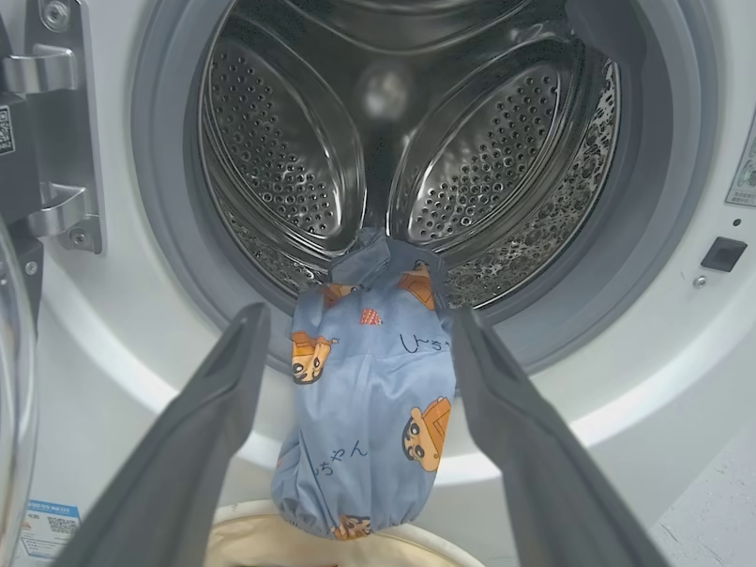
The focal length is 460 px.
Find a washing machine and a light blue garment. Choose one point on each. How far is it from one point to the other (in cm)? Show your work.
Washing machine: pixel (652, 122), depth ≈ 26.8 cm
Light blue garment: pixel (372, 366), depth ≈ 32.9 cm
Gap across the image ≈ 22.7 cm
Depth gap = 32.9 − 26.8 = 6.1 cm
Straight-line distance = √(gap across the image² + depth gap²) = √(22.7² + 6.1²) = 23.5 cm
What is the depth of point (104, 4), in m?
0.22
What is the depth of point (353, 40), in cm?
54.1
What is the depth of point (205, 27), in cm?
22.7
